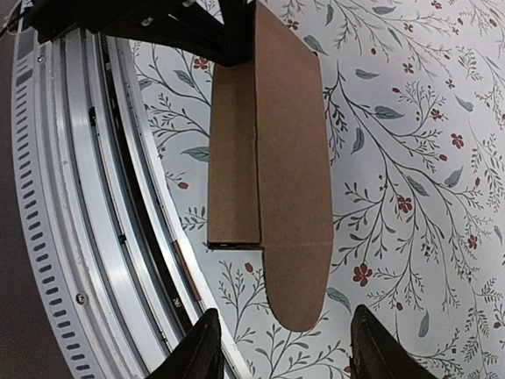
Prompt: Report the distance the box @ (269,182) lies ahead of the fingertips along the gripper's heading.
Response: 1.3 in.

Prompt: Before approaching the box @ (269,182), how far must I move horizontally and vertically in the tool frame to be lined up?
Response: Left: 0.2 in / up: 1.4 in.

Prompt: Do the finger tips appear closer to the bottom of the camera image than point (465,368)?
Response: No.

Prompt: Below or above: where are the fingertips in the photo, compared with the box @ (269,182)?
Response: Below.

